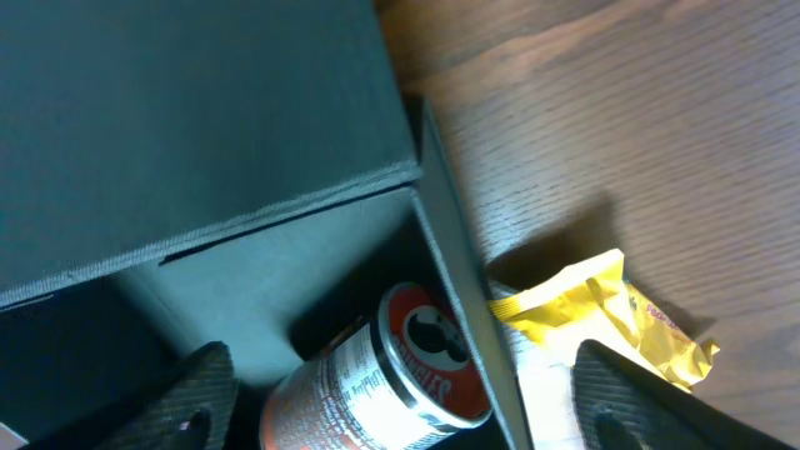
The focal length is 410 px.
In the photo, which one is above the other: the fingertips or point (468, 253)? In the photo, point (468, 253) is above the fingertips.
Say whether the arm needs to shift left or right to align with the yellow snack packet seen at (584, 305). I'm going with right.
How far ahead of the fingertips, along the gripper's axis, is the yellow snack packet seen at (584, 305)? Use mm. Approx. 80 mm.
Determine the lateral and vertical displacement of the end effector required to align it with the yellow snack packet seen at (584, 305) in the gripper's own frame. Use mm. You'd move 85 mm to the right and 39 mm down.
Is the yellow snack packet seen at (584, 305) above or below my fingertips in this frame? The yellow snack packet seen at (584, 305) appears above the fingertips in the frame.
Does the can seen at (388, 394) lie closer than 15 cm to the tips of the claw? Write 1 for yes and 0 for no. 1
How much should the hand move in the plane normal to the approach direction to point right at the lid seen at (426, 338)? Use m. In the end effector's frame, pointing the fingers straight at the lid seen at (426, 338) calls for a shift of 0.013 m to the right and 0.048 m down.
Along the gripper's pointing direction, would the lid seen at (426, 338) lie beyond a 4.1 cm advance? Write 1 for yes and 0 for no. 1
